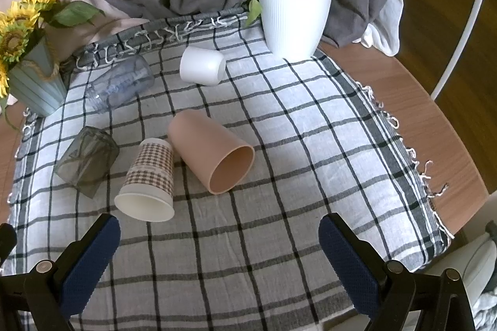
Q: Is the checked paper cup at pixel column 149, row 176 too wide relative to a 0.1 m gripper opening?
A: nope
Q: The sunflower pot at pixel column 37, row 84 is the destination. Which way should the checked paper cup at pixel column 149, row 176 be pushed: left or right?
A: left
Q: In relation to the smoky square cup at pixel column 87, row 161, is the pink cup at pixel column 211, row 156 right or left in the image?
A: right
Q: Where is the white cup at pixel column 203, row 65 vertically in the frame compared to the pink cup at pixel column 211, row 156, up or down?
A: up
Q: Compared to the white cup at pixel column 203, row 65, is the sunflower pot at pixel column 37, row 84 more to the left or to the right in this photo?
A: left
